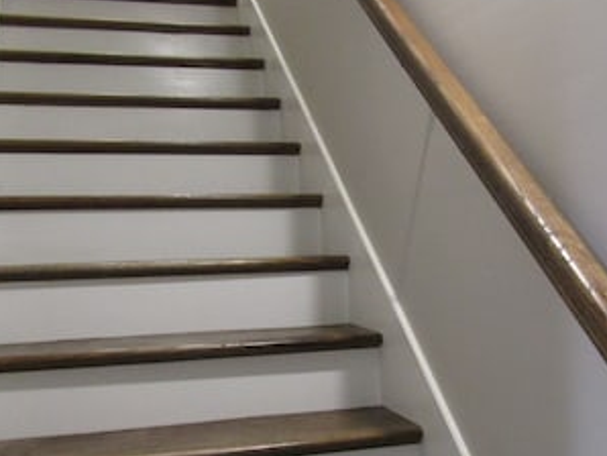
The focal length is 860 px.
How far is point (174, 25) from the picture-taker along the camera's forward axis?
3.25m

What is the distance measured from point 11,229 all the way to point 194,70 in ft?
3.49

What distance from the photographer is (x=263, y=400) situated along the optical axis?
6.15 ft

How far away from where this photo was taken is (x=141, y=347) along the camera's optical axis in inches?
71.7

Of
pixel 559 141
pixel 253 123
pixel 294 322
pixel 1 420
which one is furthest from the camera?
pixel 253 123

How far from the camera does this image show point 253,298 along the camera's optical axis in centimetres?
211

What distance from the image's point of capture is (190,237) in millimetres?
2287

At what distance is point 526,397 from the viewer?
1.31m

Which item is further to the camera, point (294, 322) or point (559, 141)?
point (294, 322)

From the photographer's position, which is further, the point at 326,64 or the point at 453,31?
the point at 326,64

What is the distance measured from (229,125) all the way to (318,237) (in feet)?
2.16

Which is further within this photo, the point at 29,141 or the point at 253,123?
the point at 253,123

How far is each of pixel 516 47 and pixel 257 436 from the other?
90cm

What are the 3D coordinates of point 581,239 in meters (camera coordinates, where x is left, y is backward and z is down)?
(-0.36, -1.08, 0.01)

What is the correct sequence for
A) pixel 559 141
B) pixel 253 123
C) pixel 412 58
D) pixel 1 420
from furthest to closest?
pixel 253 123 → pixel 1 420 → pixel 412 58 → pixel 559 141

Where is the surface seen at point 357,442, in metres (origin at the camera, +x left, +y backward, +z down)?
(-0.11, -1.67, 0.42)

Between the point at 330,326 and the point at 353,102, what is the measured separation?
0.56 meters

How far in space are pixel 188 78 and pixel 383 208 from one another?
1.31 meters

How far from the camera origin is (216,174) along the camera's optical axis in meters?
2.55

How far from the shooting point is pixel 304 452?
5.42 ft

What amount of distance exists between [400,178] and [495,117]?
48 centimetres

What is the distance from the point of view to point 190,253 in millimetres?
2291

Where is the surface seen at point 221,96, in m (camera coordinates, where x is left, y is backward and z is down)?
(0.27, -2.95, -0.44)
